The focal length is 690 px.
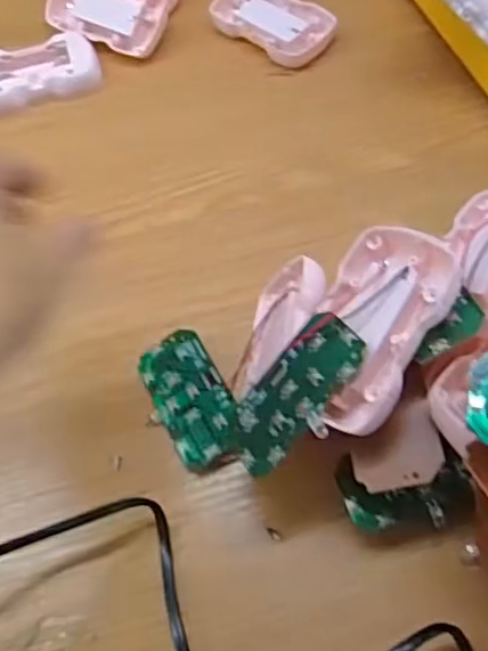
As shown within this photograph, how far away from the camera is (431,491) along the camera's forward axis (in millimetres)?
321

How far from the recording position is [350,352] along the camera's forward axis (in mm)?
287

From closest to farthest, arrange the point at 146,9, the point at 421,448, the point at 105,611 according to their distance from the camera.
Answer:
the point at 421,448, the point at 105,611, the point at 146,9

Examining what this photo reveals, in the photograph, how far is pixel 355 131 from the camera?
44.5cm

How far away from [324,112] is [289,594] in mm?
301

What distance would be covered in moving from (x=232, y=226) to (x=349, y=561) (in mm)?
208

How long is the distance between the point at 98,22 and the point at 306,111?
169 mm

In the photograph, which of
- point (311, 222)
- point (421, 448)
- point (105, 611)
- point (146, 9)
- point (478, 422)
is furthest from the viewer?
point (146, 9)

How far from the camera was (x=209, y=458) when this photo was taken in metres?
0.346

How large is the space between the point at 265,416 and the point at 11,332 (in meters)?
0.119

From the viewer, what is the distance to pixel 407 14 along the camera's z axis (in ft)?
1.610

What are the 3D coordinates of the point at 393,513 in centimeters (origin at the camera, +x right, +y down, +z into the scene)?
(6.9, 8.6, 31.9)

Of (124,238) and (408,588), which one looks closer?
(408,588)

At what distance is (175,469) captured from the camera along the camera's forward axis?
354mm

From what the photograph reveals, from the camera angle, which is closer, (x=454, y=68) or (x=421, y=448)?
(x=421, y=448)

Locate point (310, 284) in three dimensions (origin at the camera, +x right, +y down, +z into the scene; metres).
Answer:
(0.034, -0.021, 0.342)

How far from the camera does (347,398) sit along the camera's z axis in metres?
0.298

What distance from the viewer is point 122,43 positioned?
1.604 feet

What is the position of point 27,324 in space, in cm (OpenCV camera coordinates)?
(-7.2, -0.1, 23.6)

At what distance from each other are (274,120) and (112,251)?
143mm

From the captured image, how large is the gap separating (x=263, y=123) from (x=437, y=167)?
0.121 metres

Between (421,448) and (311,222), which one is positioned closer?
(421,448)

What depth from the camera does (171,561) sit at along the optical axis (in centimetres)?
33.2
